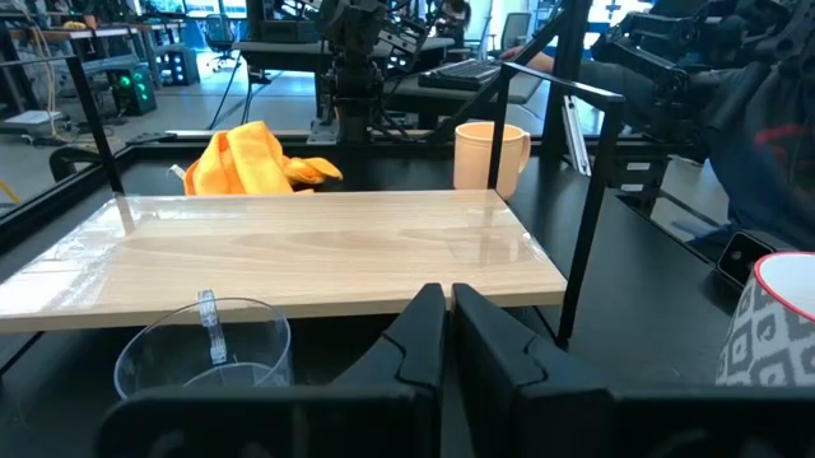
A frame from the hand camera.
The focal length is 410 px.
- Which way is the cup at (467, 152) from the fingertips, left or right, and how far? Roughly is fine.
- About 6 centimetres to the right.
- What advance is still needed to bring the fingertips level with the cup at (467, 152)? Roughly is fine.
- 42 centimetres forward.
